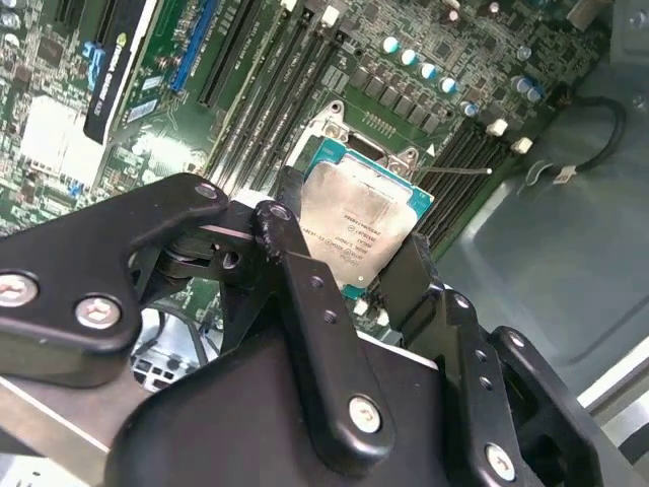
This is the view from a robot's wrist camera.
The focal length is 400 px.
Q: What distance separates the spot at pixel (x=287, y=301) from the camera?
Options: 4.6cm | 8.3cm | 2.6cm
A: 8.3cm
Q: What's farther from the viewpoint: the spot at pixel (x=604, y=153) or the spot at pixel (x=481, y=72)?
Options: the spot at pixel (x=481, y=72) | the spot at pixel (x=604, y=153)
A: the spot at pixel (x=481, y=72)
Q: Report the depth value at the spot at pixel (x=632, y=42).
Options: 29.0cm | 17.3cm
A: 17.3cm
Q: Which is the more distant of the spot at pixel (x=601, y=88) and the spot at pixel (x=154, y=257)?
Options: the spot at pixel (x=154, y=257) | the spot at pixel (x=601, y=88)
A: the spot at pixel (x=601, y=88)
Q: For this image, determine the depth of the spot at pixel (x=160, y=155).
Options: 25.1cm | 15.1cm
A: 25.1cm
